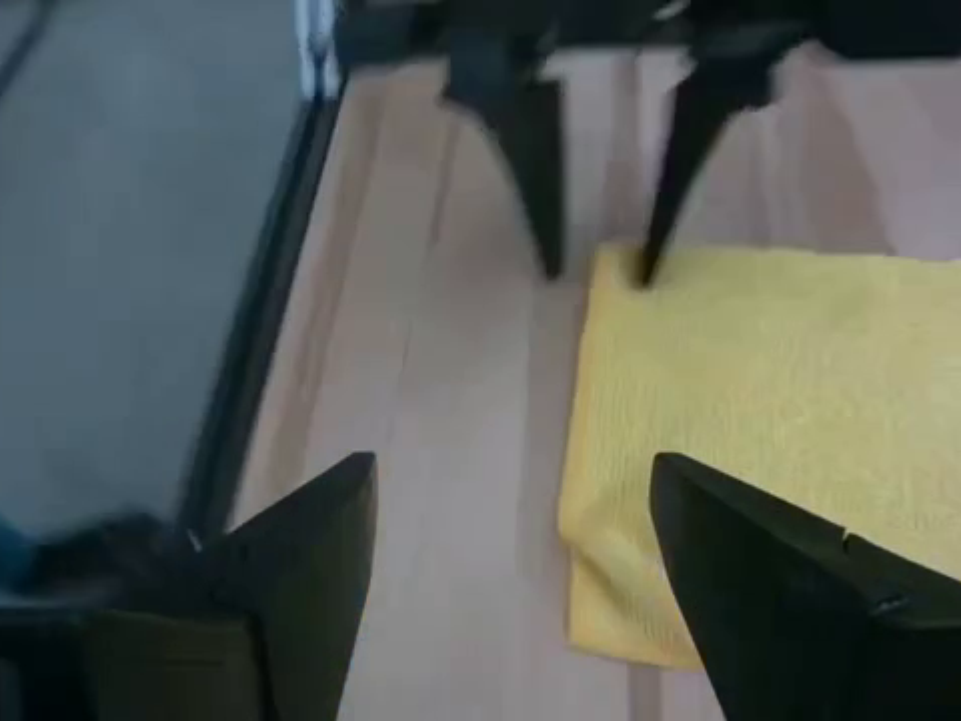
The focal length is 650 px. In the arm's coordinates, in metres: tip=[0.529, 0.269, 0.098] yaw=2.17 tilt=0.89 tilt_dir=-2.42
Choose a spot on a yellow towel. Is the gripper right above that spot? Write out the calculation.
Yellow towel: pixel (871, 381)
Where the gripper would land: (536, 591)
Error right in the image ≈ 0.116 m
Error up in the image ≈ 0.064 m
Image right, in the arm's axes = (cos(yaw), sin(yaw)) = (cos(2.17), sin(2.17)) = (-0.564, 0.826)
Image up, in the arm's axes = (-sin(yaw), cos(yaw)) = (-0.826, -0.564)
Move = error right · image right + error up · image up = 0.116 · (-0.564, 0.826) + 0.064 · (-0.826, -0.564) = (-0.118, 0.060) m
Goal = tip + move = (0.529, 0.269) + (-0.118, 0.060) = (0.411, 0.329) m
Distance to move = √((-0.118)² + 0.060²) = 0.132 m
Lined up (within 0.02 m)? 0.132 ≥ 0.02, so no
